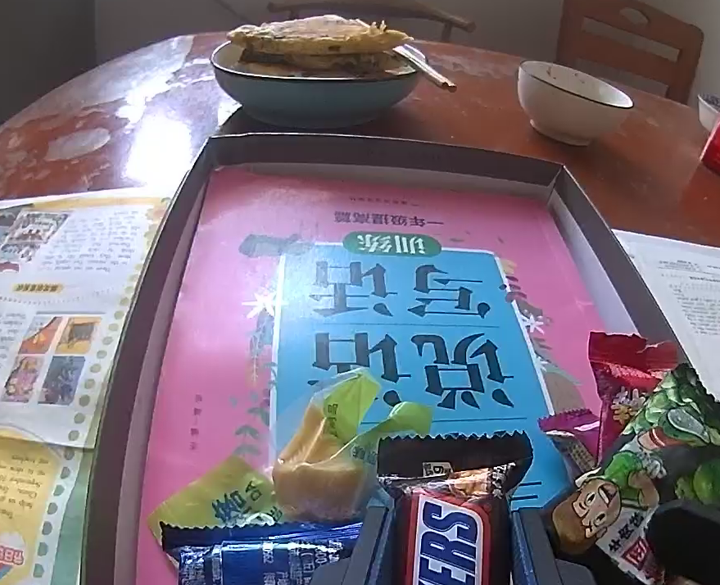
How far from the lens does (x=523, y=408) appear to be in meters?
0.196

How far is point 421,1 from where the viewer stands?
3.738 feet

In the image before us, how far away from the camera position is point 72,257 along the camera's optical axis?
0.262m

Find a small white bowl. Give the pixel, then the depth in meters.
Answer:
(575,98), 0.393 meters

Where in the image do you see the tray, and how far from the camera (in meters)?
(182,225), 0.244 meters

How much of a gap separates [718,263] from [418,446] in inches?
13.23

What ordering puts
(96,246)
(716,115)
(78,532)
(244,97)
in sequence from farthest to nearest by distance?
(716,115), (244,97), (96,246), (78,532)

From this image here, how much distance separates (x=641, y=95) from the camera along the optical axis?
68.6 cm

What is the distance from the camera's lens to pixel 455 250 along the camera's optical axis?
0.886 feet

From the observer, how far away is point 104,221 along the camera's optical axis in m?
0.289

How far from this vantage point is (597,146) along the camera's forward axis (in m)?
0.458

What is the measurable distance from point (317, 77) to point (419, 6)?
36.77 inches

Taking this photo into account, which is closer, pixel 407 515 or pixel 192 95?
pixel 407 515

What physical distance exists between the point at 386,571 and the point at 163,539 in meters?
0.073

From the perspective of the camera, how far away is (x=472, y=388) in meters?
0.202

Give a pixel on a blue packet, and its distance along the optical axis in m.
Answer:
(239, 569), 0.113 m

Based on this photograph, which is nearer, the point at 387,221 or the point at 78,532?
the point at 78,532

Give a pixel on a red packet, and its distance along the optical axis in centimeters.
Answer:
(620, 373), 14.2 centimeters

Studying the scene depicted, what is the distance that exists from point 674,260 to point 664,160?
0.226m

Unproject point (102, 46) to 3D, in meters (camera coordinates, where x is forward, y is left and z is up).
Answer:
(1.086, 0.689, 0.663)

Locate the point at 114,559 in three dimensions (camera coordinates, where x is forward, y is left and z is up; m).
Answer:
(0.127, 0.080, -0.076)

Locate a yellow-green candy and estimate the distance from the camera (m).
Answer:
(337,455), 0.142 m
